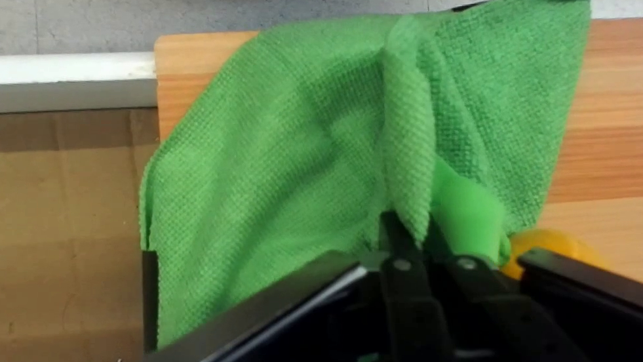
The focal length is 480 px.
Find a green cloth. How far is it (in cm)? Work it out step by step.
Location: (365, 115)
Edge pixels: (140, 206), (572, 97)
Apparent size = sqrt((572 - 140)**2 + (206 - 97)**2) = 446 px
Physical size ~ 17.7 cm
Depth = focal length * physical size / apparent size = 480 * 17.7 / 446 = 19.0 cm
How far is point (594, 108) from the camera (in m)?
0.214
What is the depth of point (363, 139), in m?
0.187
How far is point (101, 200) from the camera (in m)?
0.284
